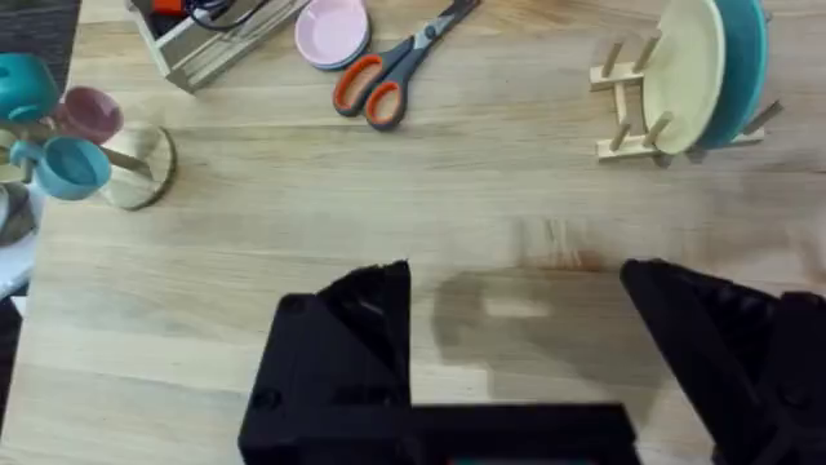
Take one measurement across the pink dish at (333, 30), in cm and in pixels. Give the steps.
True size ≈ 8.2 cm
Opposite edges: (294, 35), (369, 35)
Size in the image = 369 − 294 = 75 px
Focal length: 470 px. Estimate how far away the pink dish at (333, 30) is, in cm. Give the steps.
Depth = focal length × true size / size in the image = 470 × 8.2 / 75 = 51.4 cm
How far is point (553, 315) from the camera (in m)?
0.408
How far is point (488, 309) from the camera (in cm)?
42.1
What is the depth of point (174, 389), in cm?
48.0
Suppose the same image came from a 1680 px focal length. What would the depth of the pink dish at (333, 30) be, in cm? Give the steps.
Depth = focal length × true size / size in the image = 1680 × 8.2 / 75 = 183.7 cm
